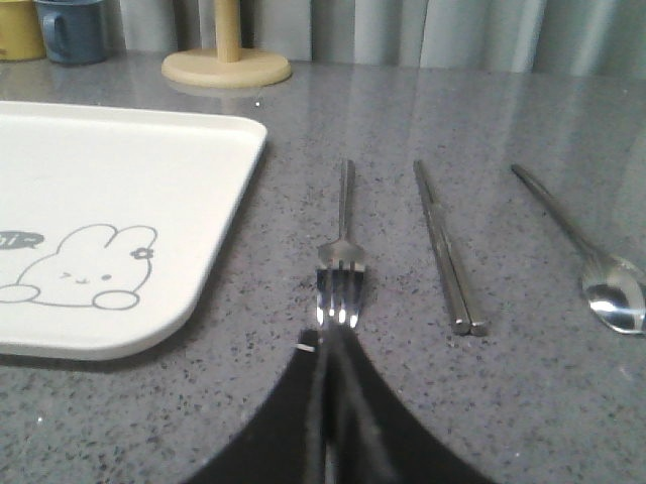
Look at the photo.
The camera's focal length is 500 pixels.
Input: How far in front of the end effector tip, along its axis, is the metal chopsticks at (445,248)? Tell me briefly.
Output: Around 15.5cm to go.
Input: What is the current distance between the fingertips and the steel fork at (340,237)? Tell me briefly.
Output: 16.8cm in a straight line.
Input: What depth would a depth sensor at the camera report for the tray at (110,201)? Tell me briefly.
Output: Around 30.8cm.
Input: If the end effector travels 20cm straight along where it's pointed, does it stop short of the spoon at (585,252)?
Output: No.
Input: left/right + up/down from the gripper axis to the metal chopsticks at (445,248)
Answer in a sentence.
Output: Go 6.5cm to the right and 3.5cm down.
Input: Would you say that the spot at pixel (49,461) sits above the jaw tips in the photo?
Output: No.
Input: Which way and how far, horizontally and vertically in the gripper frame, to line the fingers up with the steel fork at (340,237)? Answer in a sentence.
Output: Go 0.8cm to the right and 3.2cm down.
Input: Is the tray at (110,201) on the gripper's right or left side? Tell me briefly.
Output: Going by the photo, left.
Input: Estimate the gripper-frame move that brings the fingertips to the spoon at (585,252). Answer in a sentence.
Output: It's 14.5cm to the right, 4.0cm down and 16.2cm forward.
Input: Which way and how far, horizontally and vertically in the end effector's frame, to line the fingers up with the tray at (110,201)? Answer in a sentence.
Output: The alignment correction needed for the tray at (110,201) in the gripper's own frame is 13.4cm to the left and 2.0cm down.
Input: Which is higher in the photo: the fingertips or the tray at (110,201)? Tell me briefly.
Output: In the photo, the tray at (110,201) appears higher than the fingertips.
